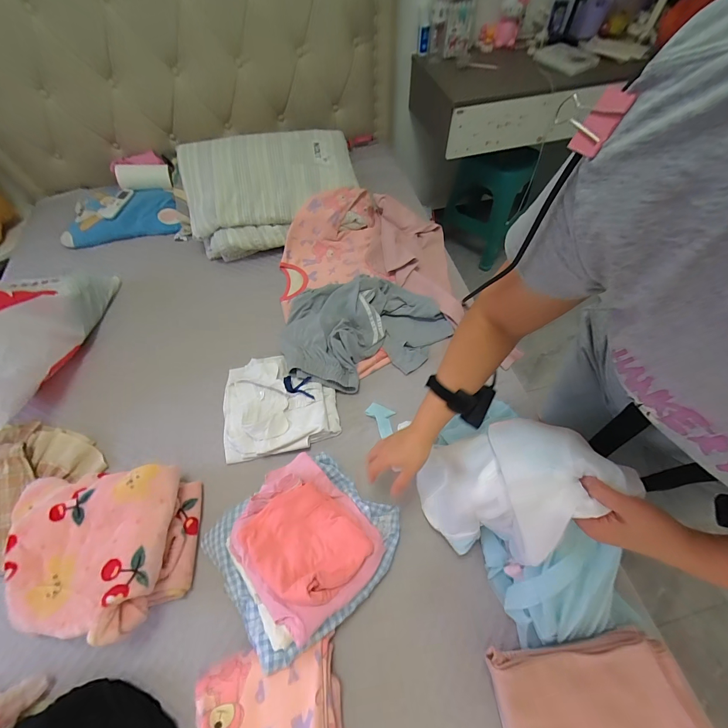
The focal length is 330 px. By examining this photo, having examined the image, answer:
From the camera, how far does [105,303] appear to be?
939 mm

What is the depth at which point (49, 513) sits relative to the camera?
0.570m

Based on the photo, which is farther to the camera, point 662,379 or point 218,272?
point 218,272

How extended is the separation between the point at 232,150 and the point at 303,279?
1.463 ft

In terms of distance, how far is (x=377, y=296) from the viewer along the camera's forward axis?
3.002ft

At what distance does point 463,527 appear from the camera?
0.553 metres

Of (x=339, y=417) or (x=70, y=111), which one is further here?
(x=70, y=111)

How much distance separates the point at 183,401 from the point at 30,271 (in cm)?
75.2

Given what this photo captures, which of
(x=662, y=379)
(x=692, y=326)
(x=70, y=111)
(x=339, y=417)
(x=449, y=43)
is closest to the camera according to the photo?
(x=692, y=326)

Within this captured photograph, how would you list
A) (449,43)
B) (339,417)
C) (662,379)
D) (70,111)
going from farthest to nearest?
(449,43)
(70,111)
(339,417)
(662,379)

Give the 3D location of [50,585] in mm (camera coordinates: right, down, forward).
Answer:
(-493, 347, 514)

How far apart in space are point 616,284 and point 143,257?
1.278 meters

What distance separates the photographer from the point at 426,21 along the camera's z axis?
1.487 meters

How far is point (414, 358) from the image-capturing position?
2.788ft

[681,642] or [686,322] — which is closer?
[686,322]

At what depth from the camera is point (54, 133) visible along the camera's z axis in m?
1.096

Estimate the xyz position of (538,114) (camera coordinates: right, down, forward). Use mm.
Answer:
(674, -961, 1261)

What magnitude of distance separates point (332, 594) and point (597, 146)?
2.036 feet

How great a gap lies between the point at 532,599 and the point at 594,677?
0.505ft

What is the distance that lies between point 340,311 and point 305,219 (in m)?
0.392

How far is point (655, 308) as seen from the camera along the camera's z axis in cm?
22.0

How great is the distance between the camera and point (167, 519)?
580mm

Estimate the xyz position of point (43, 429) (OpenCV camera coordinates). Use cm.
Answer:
(-73.3, 14.9, 74.8)
